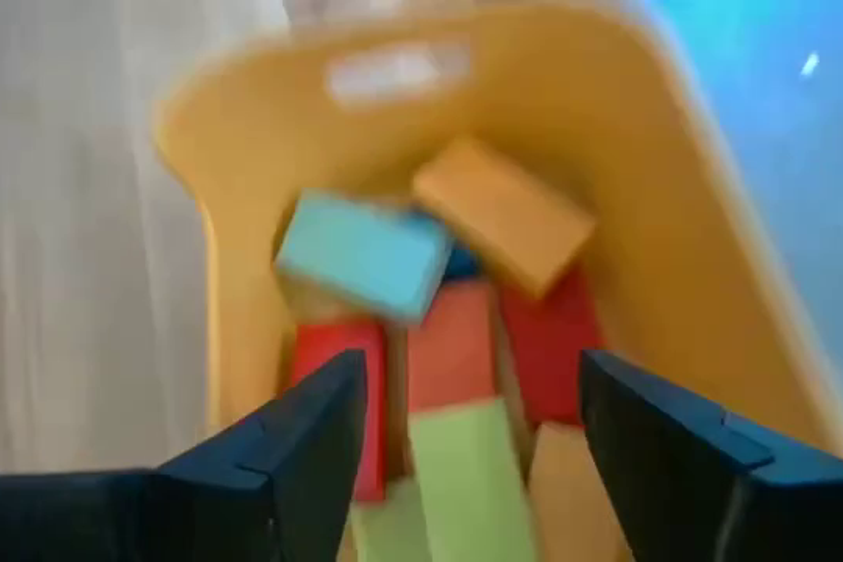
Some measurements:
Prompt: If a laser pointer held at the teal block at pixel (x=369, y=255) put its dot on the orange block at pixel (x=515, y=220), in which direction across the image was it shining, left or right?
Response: right

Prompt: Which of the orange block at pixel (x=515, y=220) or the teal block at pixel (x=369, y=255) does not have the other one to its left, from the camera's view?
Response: the teal block

